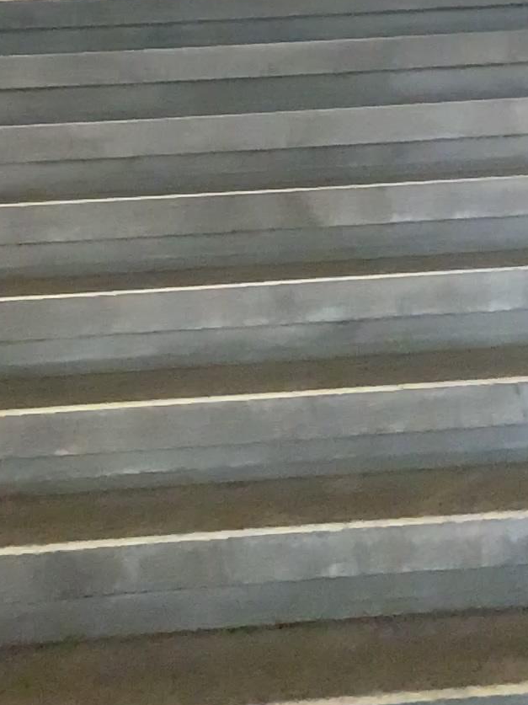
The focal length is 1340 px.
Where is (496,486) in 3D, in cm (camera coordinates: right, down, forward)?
(40, 23, 236)

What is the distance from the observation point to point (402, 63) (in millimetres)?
3402

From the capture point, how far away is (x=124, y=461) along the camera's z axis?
2339mm

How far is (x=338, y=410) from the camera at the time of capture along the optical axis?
2488mm

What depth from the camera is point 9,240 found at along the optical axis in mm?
2836

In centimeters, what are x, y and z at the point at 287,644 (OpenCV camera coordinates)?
(4, 45, 208)

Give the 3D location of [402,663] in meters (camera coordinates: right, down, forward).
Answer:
(0.20, 0.46, 2.02)

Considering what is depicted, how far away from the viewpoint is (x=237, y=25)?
3.55m

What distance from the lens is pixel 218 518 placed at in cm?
223

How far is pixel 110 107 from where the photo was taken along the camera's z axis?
3.31 metres

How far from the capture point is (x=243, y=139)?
313 cm

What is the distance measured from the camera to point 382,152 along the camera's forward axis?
3.07 m
